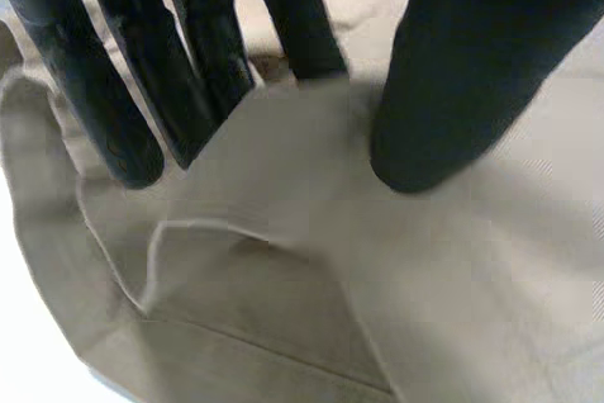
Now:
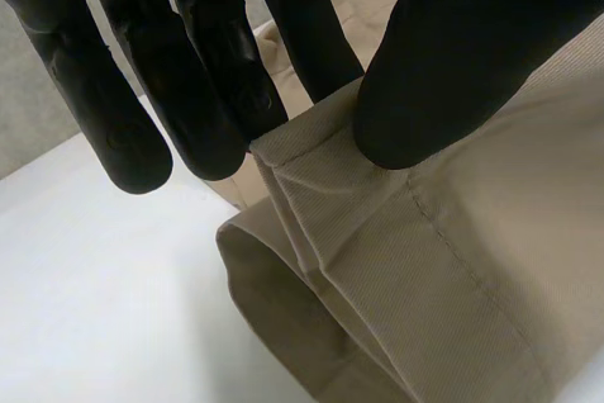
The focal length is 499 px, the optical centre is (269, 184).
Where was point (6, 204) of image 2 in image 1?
out of view
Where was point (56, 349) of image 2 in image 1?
out of view
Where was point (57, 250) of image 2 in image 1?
out of view
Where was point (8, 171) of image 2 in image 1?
out of view
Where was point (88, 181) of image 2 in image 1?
out of view
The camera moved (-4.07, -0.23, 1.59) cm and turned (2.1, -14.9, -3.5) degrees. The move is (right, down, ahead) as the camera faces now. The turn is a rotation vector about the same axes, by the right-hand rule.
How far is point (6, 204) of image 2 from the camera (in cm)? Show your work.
In image 1: out of view, so can't triangulate
Depth by eye ≈ 57.3 cm
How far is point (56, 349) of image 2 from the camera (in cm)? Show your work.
In image 1: out of view, so can't triangulate
Depth by eye ≈ 28.8 cm
